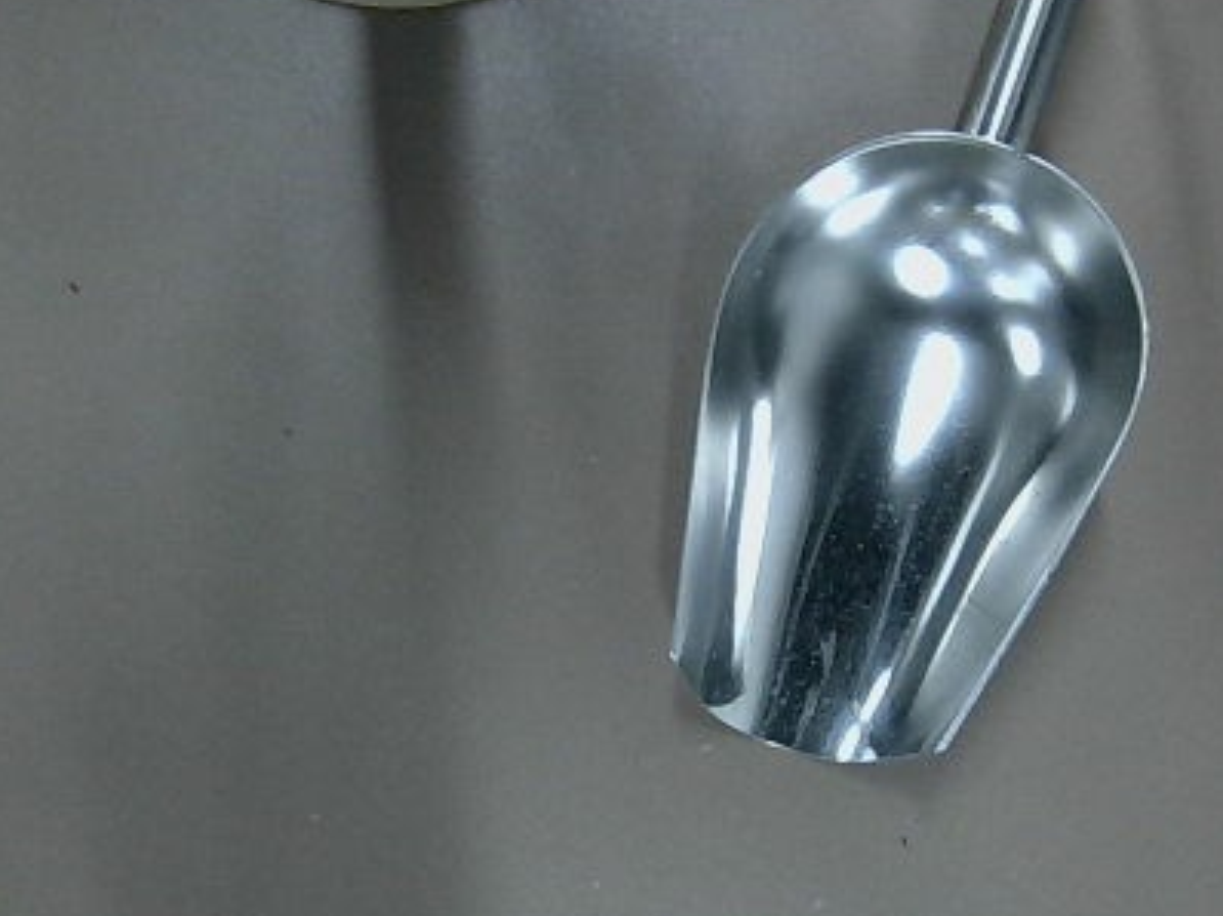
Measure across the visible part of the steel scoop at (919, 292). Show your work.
True span ~ 9.4 cm
Edges: (746, 243), (1148, 358)
Span in pixels = sqrt((1148 - 746)**2 + (358 - 243)**2) = 418 px
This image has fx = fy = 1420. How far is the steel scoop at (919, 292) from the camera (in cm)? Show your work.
Depth = focal length * true span / span in pixels = 1420 * 9.4 / 418 = 31.9 cm
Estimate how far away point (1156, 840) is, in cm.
35.4
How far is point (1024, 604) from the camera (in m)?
0.33
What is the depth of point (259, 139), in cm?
35.9
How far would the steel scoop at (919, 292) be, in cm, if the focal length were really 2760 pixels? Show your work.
Depth = focal length * true span / span in pixels = 2760 * 9.4 / 418 = 62.1 cm
